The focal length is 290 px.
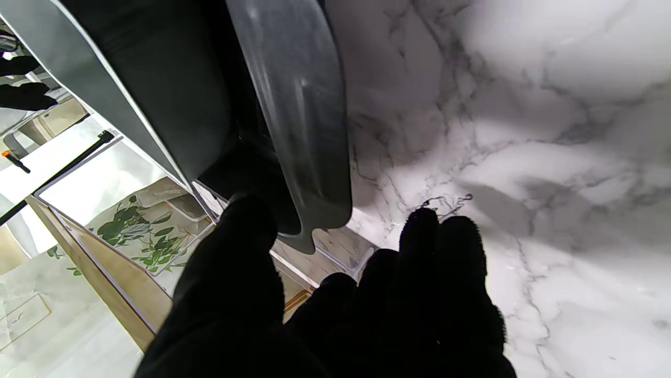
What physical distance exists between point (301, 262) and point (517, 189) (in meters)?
0.403

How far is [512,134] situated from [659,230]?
6.3 cm

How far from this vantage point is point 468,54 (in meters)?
0.105

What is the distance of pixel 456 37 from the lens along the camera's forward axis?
0.103 metres

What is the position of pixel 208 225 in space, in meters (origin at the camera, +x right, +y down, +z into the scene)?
(-0.394, 0.080, 0.935)

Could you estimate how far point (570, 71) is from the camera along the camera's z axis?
0.089m

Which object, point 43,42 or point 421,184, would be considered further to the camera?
point 43,42

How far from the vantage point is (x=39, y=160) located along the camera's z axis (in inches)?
47.86

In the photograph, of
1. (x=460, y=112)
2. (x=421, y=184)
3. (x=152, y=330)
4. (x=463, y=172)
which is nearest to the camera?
(x=460, y=112)

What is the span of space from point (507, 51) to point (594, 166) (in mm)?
54

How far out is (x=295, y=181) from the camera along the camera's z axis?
0.140 meters

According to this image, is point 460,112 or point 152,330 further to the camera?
point 152,330

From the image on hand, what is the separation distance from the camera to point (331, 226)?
158 mm

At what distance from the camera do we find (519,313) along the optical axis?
195 millimetres

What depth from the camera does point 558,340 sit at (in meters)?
0.189

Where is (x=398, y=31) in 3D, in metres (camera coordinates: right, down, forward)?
(0.028, -0.068, 0.114)

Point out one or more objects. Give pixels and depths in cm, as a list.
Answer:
- black tray (304,121): 10.4 cm

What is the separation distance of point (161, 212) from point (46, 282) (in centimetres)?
34.8
